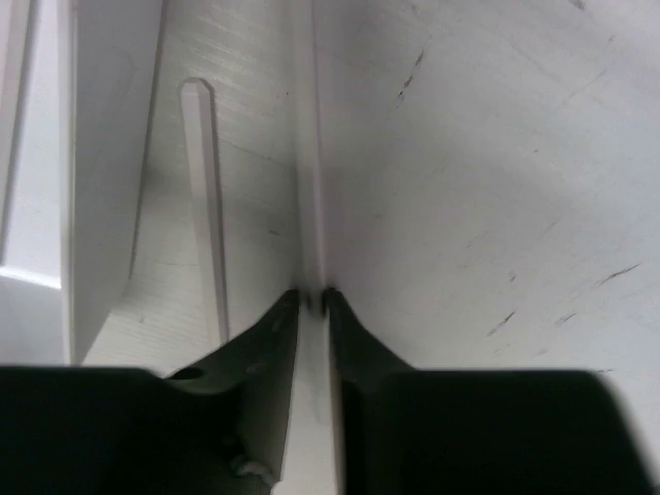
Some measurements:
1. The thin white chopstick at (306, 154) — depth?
11.5 cm
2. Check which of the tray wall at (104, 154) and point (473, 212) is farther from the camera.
Point (473, 212)
